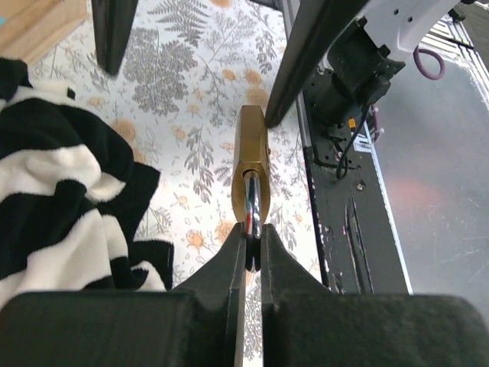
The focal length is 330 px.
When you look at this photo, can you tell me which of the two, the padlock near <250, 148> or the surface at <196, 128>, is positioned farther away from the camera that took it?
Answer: The surface at <196, 128>
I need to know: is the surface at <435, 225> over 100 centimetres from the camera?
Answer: No
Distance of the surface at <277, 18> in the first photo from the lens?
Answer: Roughly 60.6 centimetres
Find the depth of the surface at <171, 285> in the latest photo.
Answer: Roughly 33.1 centimetres
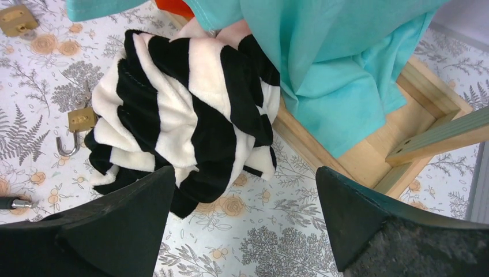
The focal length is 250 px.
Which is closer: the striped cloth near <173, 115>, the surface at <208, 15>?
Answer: The surface at <208, 15>
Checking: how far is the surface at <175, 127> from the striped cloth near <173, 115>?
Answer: Roughly 1.5 centimetres
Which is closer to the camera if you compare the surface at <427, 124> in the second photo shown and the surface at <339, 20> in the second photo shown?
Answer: The surface at <339, 20> in the second photo shown
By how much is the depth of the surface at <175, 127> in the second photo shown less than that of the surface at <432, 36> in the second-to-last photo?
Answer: 48.3 centimetres
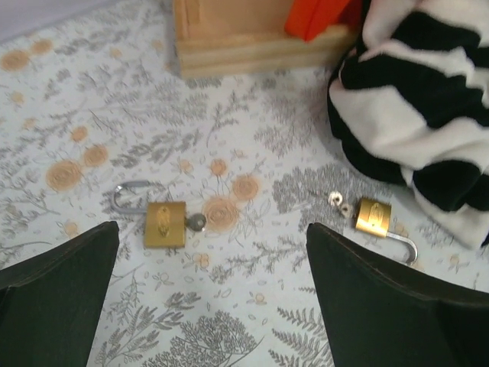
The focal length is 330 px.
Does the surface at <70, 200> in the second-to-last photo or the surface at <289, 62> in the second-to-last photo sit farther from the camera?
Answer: The surface at <70, 200> in the second-to-last photo
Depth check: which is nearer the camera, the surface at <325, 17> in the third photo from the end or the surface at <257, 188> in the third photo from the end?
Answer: The surface at <325, 17> in the third photo from the end
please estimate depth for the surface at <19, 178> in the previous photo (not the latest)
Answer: Roughly 34.7 centimetres
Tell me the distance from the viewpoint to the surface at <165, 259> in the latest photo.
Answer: Roughly 32.3 centimetres
